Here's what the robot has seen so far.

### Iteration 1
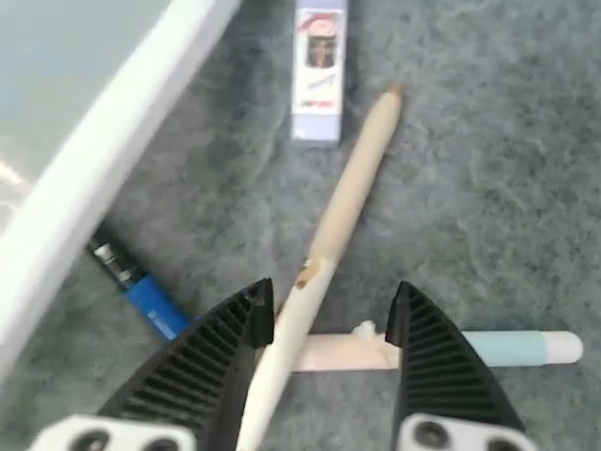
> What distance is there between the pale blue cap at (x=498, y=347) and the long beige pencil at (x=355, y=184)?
0.083 m
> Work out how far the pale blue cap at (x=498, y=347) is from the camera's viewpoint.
0.162 m
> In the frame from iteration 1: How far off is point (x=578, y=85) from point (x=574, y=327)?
0.100 m

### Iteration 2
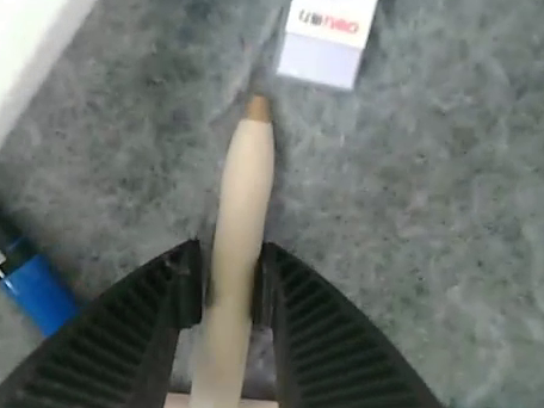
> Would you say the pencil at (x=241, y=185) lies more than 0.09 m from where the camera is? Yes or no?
yes

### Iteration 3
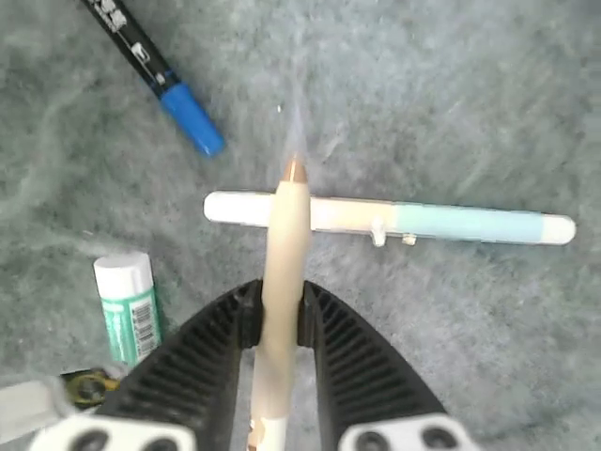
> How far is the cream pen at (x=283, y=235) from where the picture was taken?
0.121 m

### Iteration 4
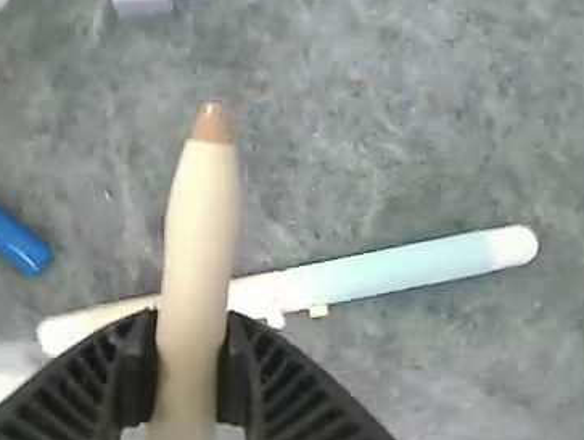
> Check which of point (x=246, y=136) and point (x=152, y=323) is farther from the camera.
point (x=246, y=136)

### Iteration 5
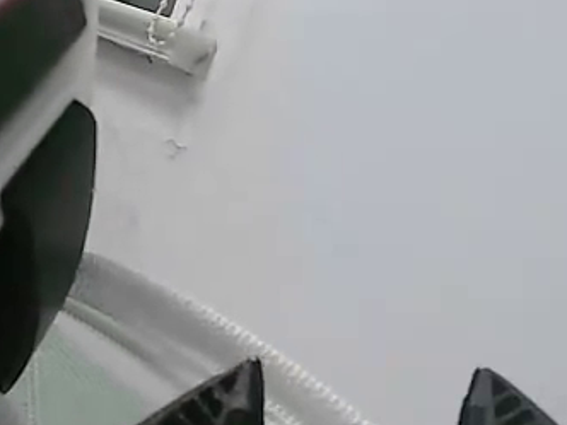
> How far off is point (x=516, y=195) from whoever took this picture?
0.407 m
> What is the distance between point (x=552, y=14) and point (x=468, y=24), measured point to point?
0.048 m
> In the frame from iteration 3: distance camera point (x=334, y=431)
0.080 m

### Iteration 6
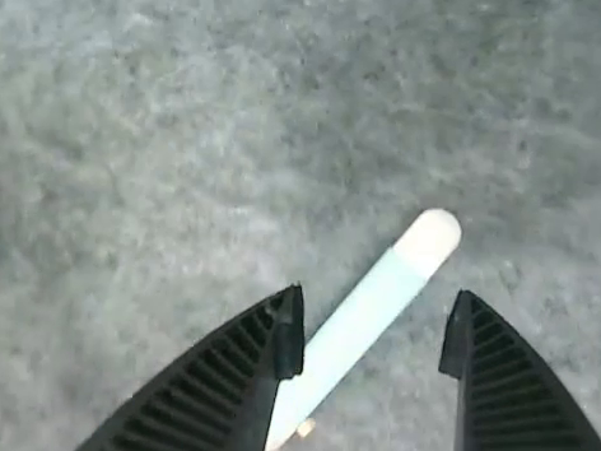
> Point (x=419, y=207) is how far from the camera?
0.140 m
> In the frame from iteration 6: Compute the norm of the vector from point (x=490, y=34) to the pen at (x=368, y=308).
0.070 m
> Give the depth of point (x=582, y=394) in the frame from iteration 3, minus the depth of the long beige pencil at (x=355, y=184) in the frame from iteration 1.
0.032 m
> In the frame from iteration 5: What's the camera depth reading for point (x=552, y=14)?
0.433 m
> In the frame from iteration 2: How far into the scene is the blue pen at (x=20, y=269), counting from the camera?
0.120 m
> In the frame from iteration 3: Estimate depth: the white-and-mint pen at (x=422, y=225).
0.158 m
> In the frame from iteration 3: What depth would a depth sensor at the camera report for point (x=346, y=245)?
0.173 m
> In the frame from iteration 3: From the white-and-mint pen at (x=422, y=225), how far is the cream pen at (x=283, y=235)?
0.062 m
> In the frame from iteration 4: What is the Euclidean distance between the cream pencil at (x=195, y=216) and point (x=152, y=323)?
0.024 m
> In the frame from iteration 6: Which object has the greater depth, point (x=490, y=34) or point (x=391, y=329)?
point (x=391, y=329)
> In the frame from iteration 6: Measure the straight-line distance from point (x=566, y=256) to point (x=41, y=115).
0.141 m
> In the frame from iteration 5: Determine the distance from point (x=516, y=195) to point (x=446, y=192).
0.039 m
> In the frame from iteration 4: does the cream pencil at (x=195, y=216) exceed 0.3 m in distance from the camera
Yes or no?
no
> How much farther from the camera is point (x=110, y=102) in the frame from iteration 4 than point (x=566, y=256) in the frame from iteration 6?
0.078 m
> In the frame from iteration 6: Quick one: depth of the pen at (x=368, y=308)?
0.140 m
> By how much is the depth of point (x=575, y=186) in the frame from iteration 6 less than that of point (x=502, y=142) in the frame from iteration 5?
0.291 m
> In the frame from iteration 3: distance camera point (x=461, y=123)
0.159 m
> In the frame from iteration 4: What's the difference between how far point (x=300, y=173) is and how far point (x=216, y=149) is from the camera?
0.096 m
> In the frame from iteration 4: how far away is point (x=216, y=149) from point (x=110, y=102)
0.105 m
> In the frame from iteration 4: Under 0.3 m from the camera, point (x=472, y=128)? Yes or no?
yes
